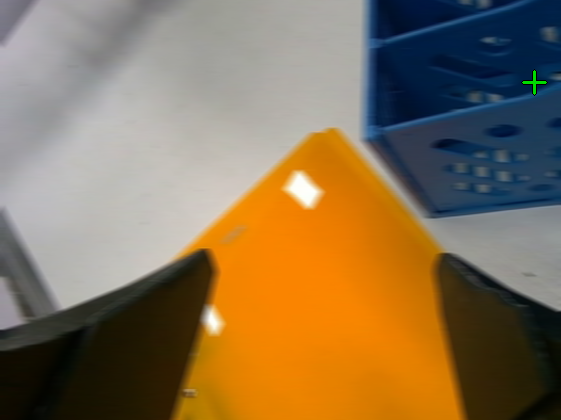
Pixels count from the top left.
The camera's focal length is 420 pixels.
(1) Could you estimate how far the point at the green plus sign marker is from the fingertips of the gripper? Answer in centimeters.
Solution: 17.2 cm
